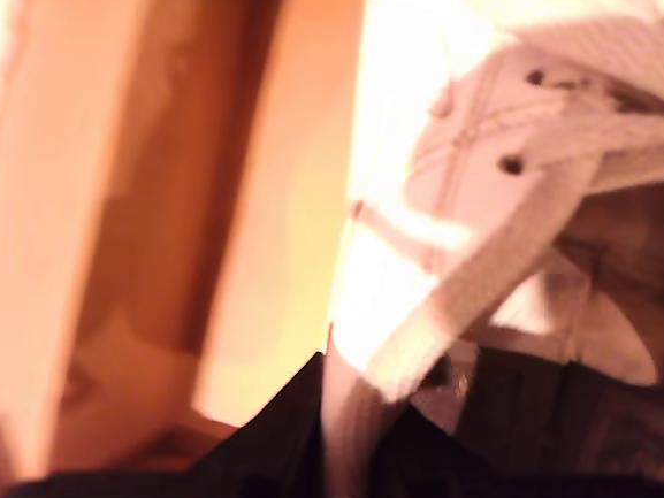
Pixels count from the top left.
Q: Range to pixel (16, 166)?
A: It's about 33.0 centimeters away.
Q: Pixel (38, 201): more than 50 centimeters from the lens or not?
A: no
Q: the camera and pixel (372, 451) more than 5 centimeters apart?
A: yes
Q: camera to pixel (50, 189) distance pls
A: Looks like 28.6 centimeters.
